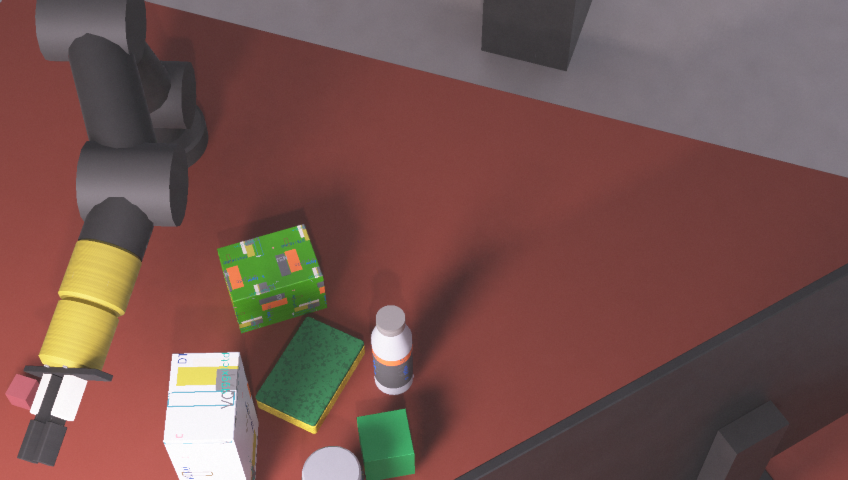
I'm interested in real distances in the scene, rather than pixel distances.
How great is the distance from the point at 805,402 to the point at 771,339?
22.4 centimetres

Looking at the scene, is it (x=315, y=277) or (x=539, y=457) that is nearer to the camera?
(x=539, y=457)

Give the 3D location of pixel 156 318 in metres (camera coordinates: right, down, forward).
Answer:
(-0.305, 0.089, 1.428)

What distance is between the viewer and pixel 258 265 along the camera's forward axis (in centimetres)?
138.3

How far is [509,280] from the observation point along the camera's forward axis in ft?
4.76

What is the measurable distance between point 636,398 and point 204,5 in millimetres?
2044

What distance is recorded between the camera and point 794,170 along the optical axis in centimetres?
153.8

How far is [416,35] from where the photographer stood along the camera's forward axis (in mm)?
2665

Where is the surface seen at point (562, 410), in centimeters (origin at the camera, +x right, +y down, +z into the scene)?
(15.0, 18.5, 136.0)

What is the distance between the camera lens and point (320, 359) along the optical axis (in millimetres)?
1369

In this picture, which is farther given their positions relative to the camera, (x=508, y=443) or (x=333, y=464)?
(x=508, y=443)

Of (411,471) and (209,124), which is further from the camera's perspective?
(209,124)

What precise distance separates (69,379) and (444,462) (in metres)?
0.41

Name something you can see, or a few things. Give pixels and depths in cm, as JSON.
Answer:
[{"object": "bottle", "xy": [392, 351], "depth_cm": 129.3}, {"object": "block", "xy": [22, 391], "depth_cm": 134.9}]

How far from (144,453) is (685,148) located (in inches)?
29.31

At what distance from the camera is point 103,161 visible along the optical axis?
1169 mm

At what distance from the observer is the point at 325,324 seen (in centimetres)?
139.3

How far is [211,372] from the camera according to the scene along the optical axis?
120.9 cm
